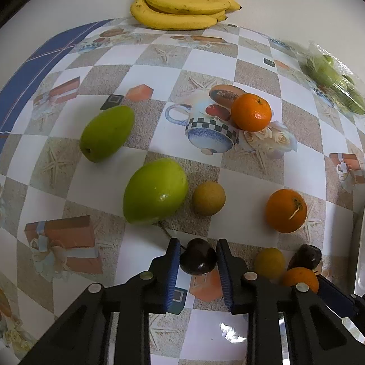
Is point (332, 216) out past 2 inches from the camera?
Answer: Yes
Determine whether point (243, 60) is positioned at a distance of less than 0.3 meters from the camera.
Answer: Yes
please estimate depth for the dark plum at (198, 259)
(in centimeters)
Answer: 10.8 centimeters
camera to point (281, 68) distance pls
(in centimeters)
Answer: 20.4 centimeters
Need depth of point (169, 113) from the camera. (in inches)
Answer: 6.4 inches
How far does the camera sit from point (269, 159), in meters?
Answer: 0.153 meters
